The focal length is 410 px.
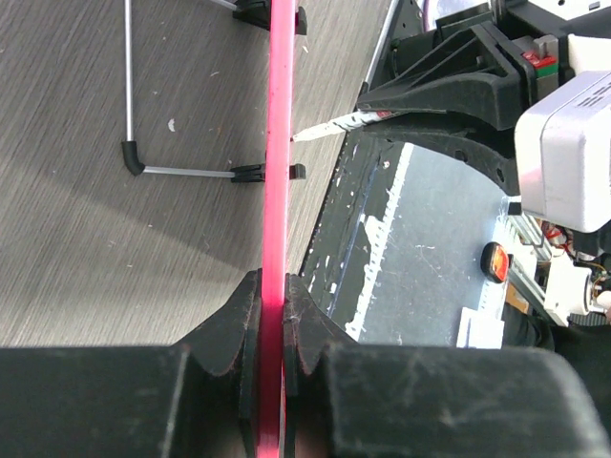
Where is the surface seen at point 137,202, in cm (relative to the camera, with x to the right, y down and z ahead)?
(-12.9, -2.0, 30.7)

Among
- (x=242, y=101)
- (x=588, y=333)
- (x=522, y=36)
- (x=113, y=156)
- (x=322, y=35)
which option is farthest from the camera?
(x=588, y=333)

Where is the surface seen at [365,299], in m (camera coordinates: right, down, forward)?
(0.073, 0.088, 0.521)

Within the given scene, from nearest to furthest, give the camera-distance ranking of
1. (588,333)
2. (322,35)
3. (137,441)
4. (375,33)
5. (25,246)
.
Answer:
1. (137,441)
2. (25,246)
3. (322,35)
4. (375,33)
5. (588,333)

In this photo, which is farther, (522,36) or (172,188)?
(172,188)

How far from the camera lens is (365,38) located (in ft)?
1.670

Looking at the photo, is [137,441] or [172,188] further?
[172,188]

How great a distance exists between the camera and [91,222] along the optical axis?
0.926 ft

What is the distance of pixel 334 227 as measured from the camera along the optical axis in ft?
1.563

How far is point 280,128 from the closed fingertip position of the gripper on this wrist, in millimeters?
58

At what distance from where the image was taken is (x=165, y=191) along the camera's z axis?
324 millimetres

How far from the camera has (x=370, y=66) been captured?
0.520 meters

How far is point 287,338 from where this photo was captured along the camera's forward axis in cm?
8.8

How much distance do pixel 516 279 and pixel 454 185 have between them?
13.30 inches

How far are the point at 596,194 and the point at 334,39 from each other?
0.395 meters

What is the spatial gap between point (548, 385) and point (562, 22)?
0.211m

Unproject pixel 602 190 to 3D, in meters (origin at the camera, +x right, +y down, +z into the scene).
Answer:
(0.092, -0.012, 0.133)

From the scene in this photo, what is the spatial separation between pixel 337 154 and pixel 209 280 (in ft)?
0.702

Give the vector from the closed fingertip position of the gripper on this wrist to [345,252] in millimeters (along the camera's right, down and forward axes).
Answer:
(59, 9, 343)

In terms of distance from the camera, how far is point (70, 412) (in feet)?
0.095

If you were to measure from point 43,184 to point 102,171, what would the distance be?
0.040 m

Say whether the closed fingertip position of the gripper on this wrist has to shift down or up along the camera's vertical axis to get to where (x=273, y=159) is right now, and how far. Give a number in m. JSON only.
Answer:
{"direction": "up", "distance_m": 0.038}

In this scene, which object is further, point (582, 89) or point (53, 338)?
point (53, 338)

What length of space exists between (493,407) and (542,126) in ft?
0.415

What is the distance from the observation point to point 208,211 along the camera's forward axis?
35.3 cm

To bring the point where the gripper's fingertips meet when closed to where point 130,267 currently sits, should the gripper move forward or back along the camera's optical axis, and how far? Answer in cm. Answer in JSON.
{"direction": "forward", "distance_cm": 15.6}

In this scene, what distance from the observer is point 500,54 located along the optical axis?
0.197 m
